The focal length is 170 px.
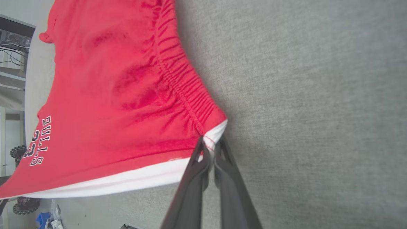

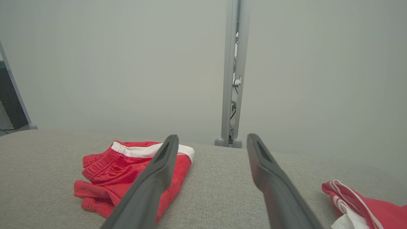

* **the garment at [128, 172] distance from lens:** 0.241m
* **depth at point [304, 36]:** 0.547m
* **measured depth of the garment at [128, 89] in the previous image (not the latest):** 0.144m
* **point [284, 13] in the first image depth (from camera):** 0.086m
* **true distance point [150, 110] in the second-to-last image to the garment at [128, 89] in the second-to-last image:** 0.029m
